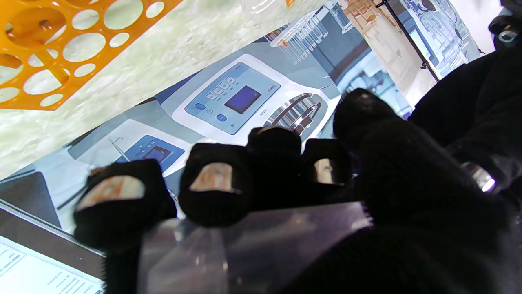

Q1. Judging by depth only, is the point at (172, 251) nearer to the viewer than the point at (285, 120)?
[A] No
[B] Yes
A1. [B]

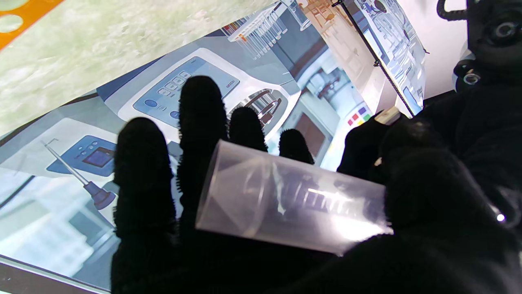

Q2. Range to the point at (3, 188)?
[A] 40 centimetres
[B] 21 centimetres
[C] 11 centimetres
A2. [A]

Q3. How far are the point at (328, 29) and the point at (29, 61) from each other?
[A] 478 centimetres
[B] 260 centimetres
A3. [B]

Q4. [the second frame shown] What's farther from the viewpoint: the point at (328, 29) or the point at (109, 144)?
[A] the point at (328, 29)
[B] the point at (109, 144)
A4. [A]

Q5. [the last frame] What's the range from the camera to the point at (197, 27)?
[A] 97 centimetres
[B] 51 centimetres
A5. [B]

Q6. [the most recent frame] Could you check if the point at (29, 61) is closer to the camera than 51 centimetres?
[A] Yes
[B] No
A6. [A]

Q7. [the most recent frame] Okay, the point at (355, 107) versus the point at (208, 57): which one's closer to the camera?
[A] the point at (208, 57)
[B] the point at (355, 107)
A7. [A]

